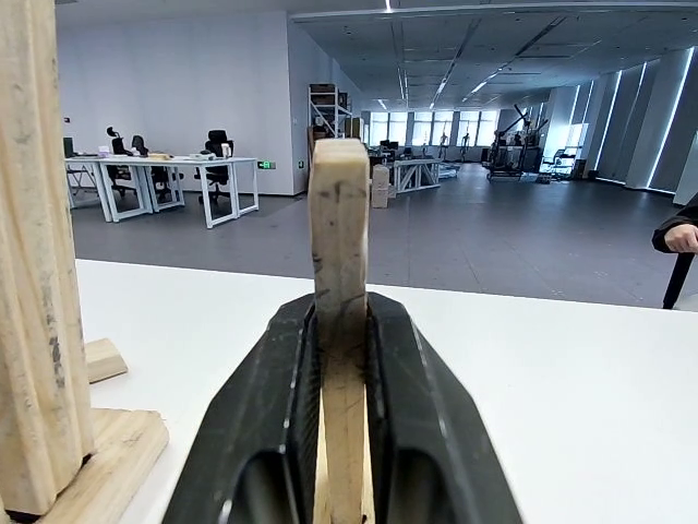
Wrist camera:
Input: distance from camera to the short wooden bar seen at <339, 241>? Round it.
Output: 7 cm
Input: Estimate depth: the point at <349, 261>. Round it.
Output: 8 cm
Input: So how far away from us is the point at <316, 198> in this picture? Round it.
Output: 7 cm
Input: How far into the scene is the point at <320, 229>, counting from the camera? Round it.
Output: 7 cm
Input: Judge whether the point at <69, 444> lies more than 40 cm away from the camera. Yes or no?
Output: No
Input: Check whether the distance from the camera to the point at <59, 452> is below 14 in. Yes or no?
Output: Yes
